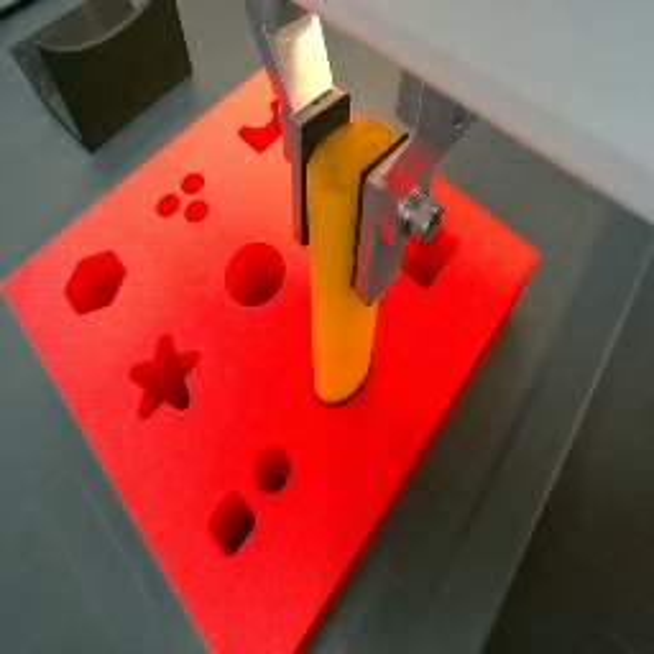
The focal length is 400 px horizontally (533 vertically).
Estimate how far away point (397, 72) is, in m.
0.385
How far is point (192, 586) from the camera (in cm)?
16.7
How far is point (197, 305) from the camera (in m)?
0.224
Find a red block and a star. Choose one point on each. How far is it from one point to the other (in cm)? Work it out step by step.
Red block: pixel (187, 371), depth ≈ 21.9 cm
Star: pixel (162, 379), depth ≈ 22.5 cm
Offset across the image ≈ 1.7 cm
Depth offset = 22.5 − 21.9 = 0.6 cm
Distance = √(offset across the image² + depth offset²) = √(1.7² + 0.6²) = 1.8 cm
